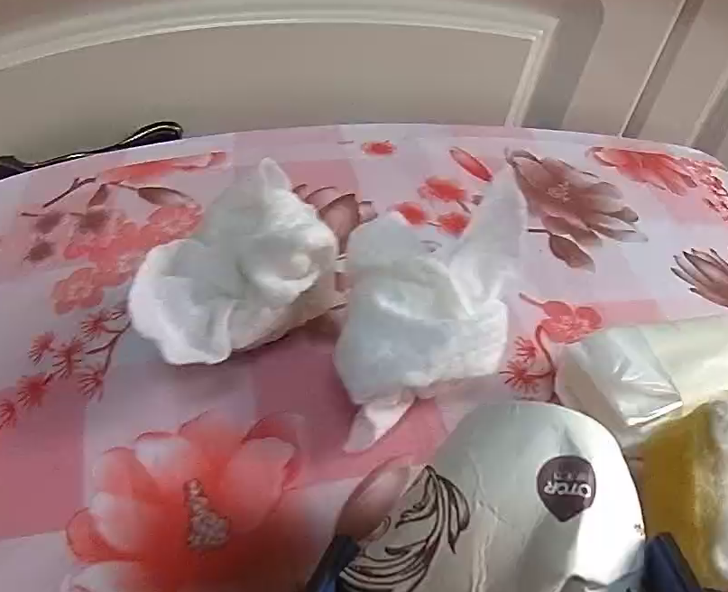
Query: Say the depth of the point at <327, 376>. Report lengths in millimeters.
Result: roughly 179mm
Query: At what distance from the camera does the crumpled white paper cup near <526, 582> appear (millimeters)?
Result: roughly 87mm
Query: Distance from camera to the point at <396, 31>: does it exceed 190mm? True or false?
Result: true
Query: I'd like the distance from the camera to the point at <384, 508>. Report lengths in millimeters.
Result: roughly 148mm
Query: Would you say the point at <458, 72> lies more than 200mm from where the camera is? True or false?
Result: true
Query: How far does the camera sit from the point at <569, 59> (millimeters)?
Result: roughly 323mm
